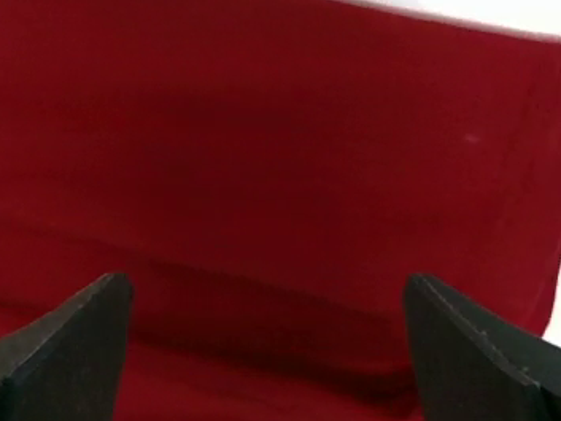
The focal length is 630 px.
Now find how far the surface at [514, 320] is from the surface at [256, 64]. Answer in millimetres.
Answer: 133 millimeters
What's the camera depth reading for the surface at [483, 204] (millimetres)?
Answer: 219 millimeters
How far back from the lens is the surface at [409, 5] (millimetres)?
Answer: 220 millimeters
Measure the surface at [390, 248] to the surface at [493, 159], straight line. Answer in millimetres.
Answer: 47 millimeters
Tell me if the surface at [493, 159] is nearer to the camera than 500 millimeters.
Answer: Yes
